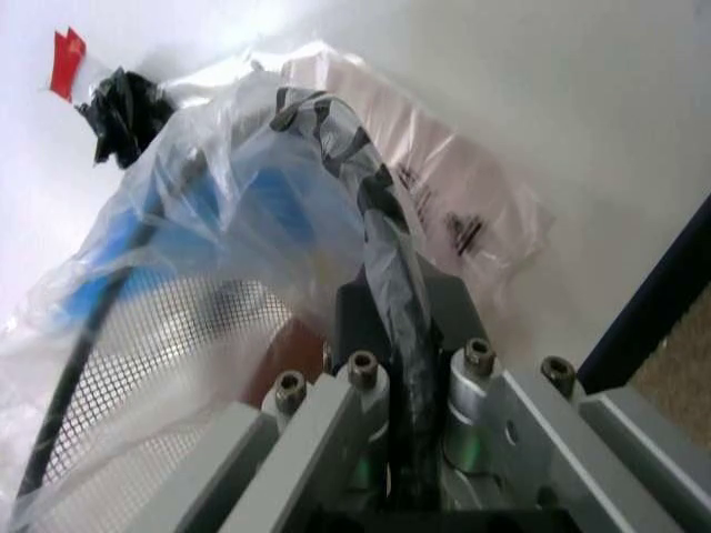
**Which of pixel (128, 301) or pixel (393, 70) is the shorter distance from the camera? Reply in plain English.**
Pixel (128, 301), I think.

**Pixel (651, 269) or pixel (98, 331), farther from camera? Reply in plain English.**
Pixel (651, 269), it's more distant.

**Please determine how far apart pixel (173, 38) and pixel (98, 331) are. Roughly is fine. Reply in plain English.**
They're about 28 centimetres apart.

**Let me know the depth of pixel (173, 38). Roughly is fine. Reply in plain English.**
That's 37 centimetres.

